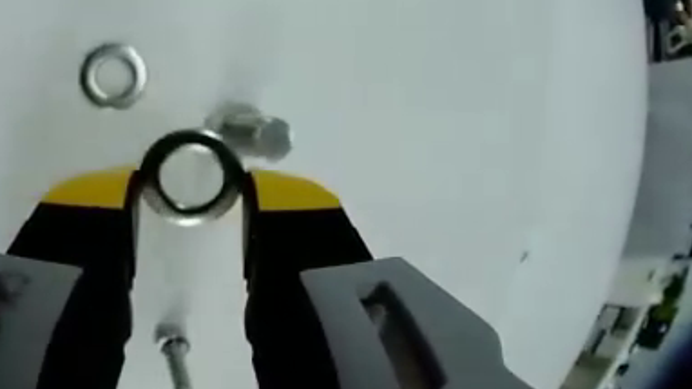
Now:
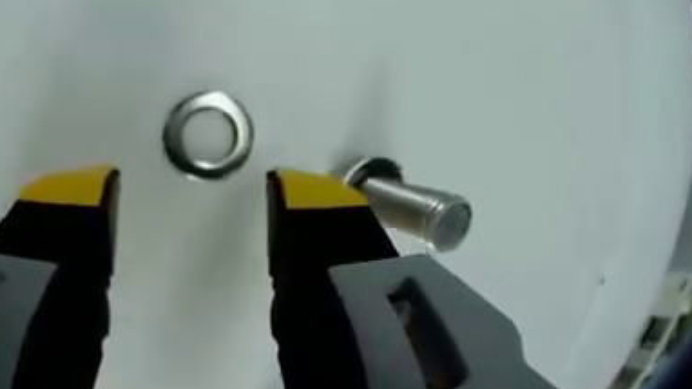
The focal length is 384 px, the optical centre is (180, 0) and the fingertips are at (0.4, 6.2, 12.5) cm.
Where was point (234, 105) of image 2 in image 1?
[137, 56]
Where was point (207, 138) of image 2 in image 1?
[112, 77]
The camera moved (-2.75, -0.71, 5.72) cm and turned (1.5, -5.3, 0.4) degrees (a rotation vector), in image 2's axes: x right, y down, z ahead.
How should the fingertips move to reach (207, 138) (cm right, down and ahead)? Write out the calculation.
Same point in image 1: (112, 77)
Lens distortion: small
Without the rotation = (112, 77) rotated by (-1.5, 5.3, -0.4) degrees = (148, 87)
Parallax in x = 148 − 207 = -59 px
Pixels from centre = 148 − 180 = -32 px
Depth = (focal length × move right − pixels from centre × move ahead) / parallax = (384 × (-2.75) − (-32) × 5.72) / (-59) = (-1056 − (-183.04)) / (-59) = -872.96 / (-59) = 14.8 cm
Right of the camera ≈ 1.1 cm
Down from the camera ≈ 5.6 cm
From the fingertips = (right, down, depth) − fingertips = (1.1, 5.6, 14.8) − (0.4, 6.2, 12.5) = (0.7, -0.6, 2.3) cm
Between the fingers? no
